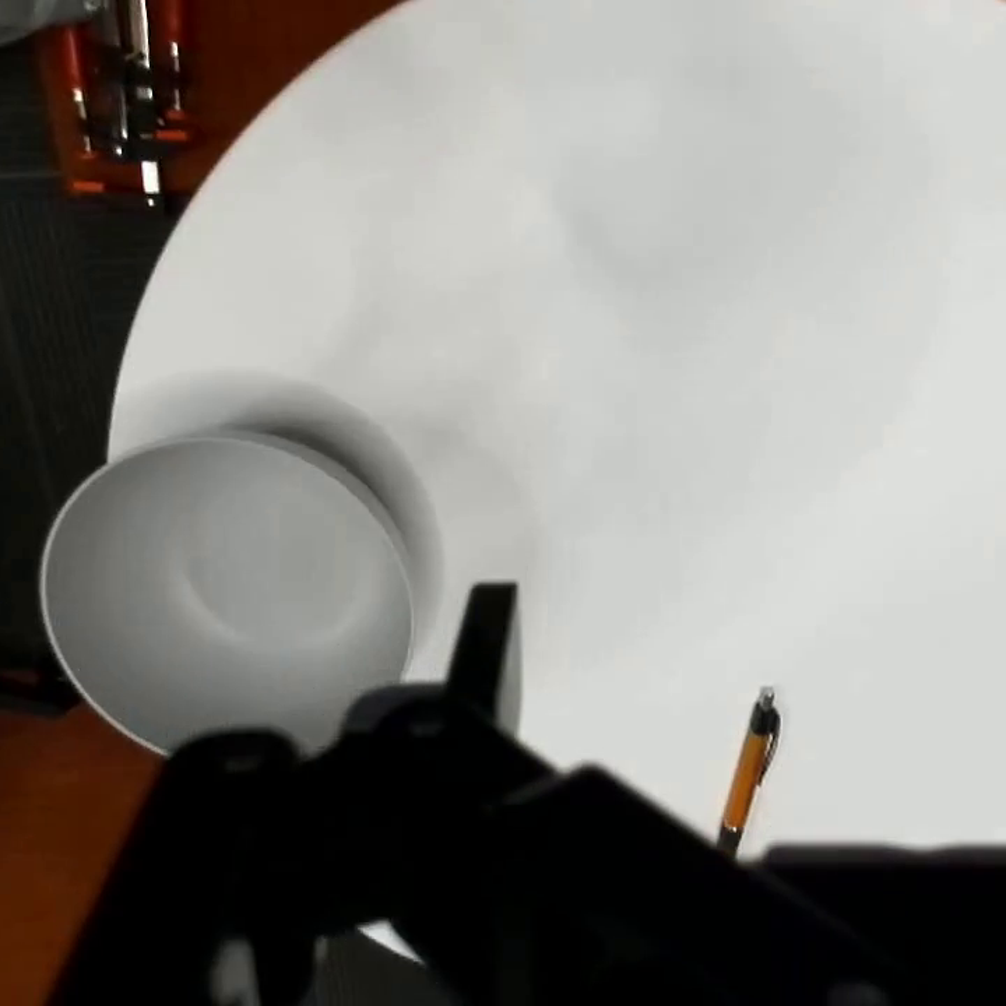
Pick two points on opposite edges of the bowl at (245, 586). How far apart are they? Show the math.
Real span ~ 16.4 cm
Opposite edges: (41, 600), (411, 586)
Span in pixels = sqrt((411 - 41)**2 + (600 - 586)**2) = 370 px
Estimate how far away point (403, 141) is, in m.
0.464
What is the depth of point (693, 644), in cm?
55.0
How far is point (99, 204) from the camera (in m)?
1.195
